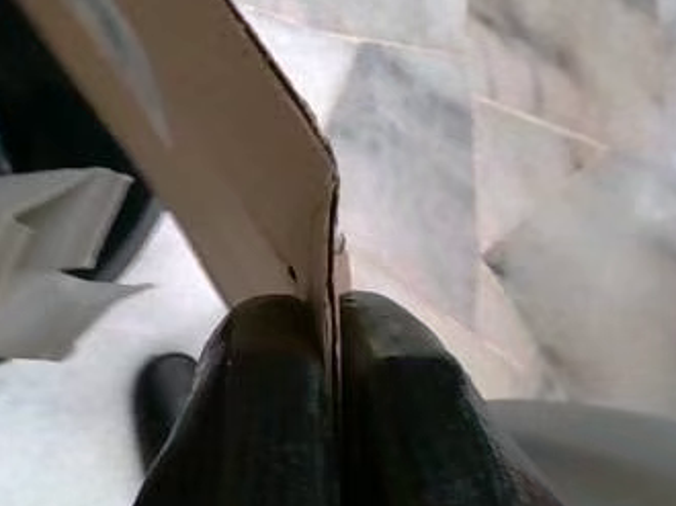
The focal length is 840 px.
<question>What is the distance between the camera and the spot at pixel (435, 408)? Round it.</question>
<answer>0.07 m</answer>
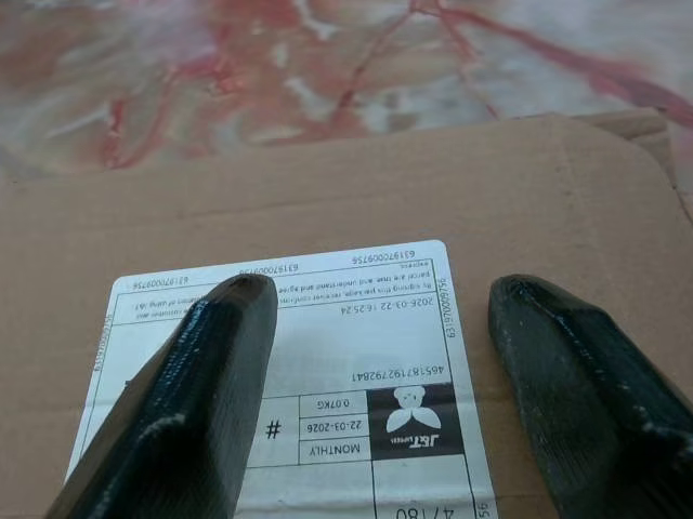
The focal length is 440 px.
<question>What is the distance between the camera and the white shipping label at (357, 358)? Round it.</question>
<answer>0.12 m</answer>
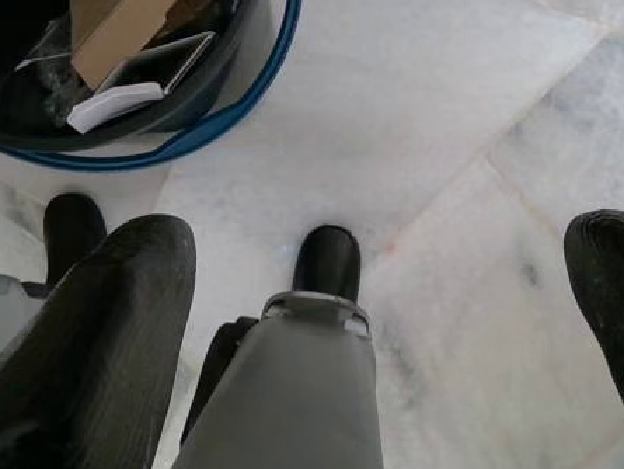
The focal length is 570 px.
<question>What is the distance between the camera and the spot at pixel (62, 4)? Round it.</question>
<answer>0.55 m</answer>
